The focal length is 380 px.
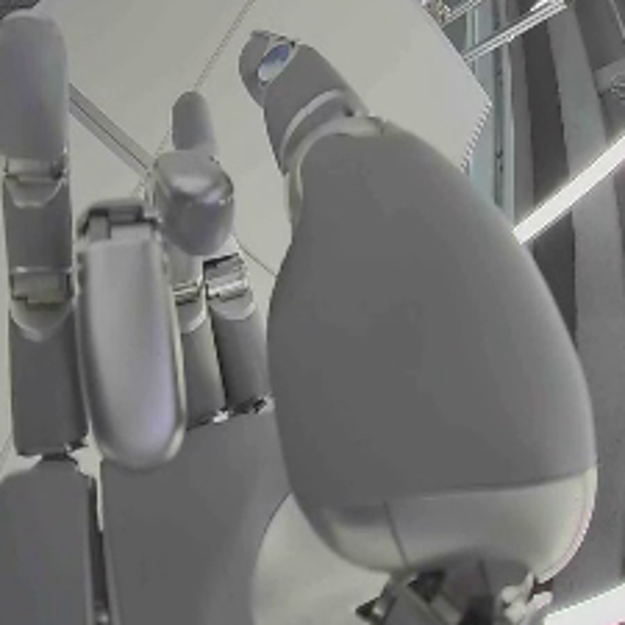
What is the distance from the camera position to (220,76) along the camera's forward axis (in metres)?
1.226

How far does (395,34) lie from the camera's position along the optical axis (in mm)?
1358

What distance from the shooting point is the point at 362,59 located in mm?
1386

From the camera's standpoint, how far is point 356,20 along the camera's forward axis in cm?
131.6
